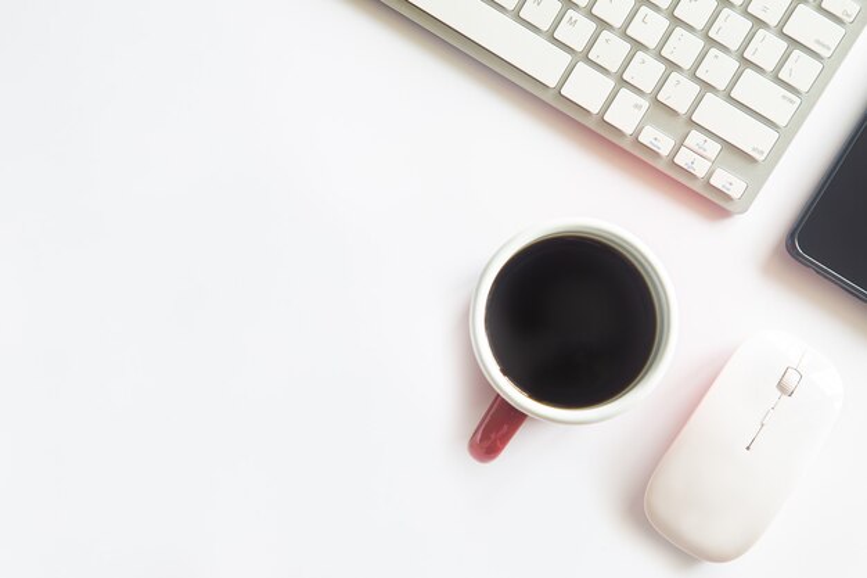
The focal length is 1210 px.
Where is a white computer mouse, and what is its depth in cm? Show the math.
Pixel: (744, 448)
Endpoints: (677, 545), (810, 348)
Size in pixels = √((810 - 677)² + (545 - 348)²) = 238 px
Real size ≈ 10.0 cm
Depth = focal length · real size / size in pixels = 1210 · 10.0 / 238 = 50.8 cm
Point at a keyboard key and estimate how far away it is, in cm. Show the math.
Pixel: (736, 126)
Endpoints: (698, 104), (772, 147)
Size in pixels = √((772 - 698)² + (147 - 104)²) = 86 px
Real size ≈ 3.6 cm
Depth = focal length · real size / size in pixels = 1210 · 3.6 / 86 = 50.7 cm
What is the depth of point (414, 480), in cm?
53.9
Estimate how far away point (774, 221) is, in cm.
52.9
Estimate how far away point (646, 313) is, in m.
0.501
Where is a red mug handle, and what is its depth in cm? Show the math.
Pixel: (495, 430)
Endpoints: (477, 459), (511, 405)
Size in pixels = √((511 - 477)² + (459 - 405)²) = 64 px
Real size ≈ 2.7 cm
Depth = focal length · real size / size in pixels = 1210 · 2.7 / 64 = 51.0 cm
